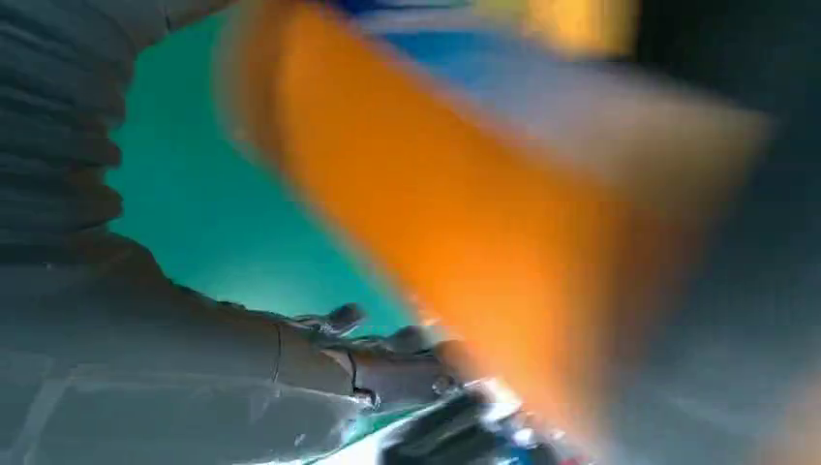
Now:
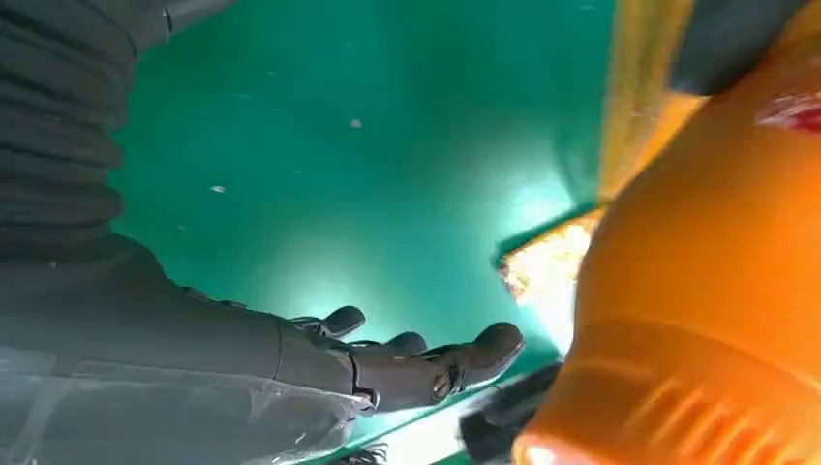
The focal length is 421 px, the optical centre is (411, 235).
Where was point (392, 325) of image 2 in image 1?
hidden
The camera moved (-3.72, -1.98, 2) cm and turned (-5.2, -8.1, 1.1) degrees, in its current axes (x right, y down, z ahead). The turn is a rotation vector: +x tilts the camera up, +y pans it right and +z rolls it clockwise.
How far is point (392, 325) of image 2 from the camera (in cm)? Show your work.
Match in image 1: hidden, so can't triangulate
Estimated depth ≈ 45.7 cm
